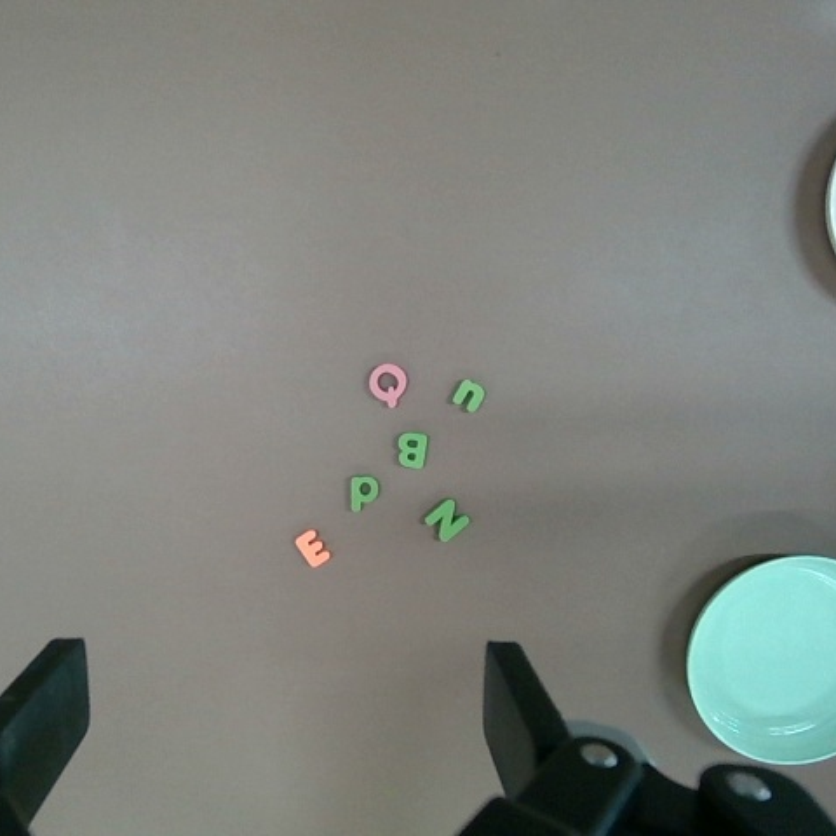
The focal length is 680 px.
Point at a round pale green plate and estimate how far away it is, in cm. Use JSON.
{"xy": [784, 643], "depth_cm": 63.2}
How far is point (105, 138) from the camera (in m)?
0.588
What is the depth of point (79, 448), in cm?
61.8
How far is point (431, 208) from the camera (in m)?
0.594
